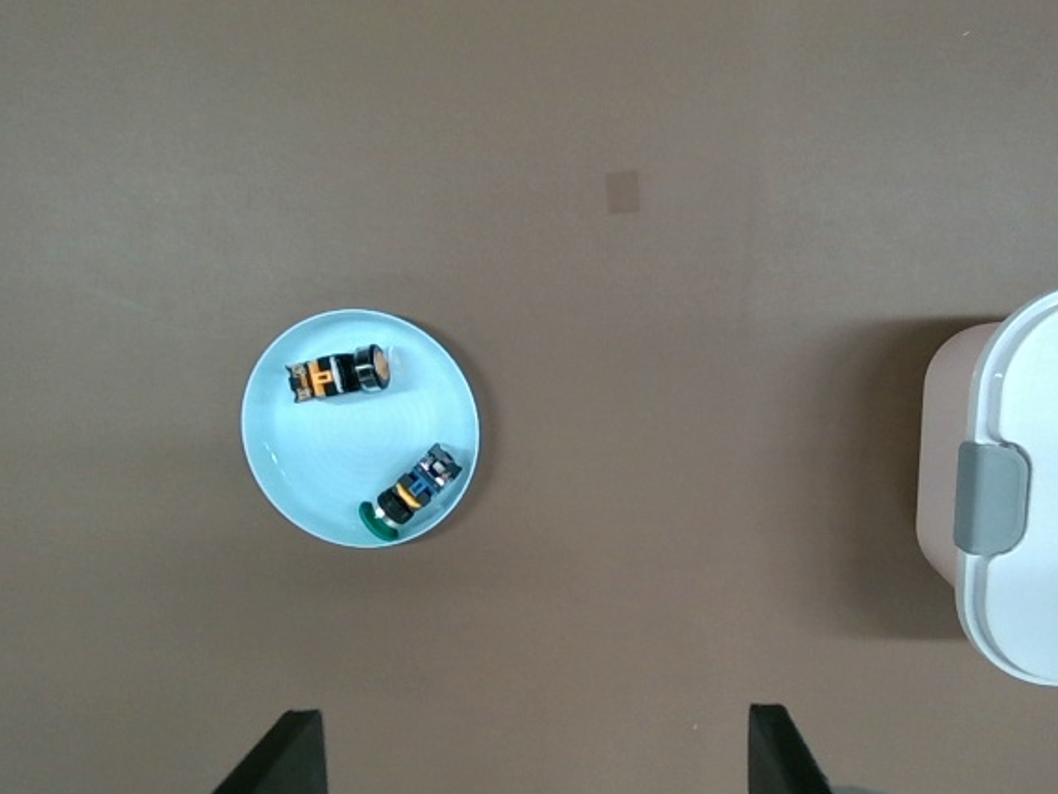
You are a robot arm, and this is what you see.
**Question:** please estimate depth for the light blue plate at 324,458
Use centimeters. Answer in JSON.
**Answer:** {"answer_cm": 57}

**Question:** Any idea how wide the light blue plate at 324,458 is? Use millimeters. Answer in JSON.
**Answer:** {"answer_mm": 184}

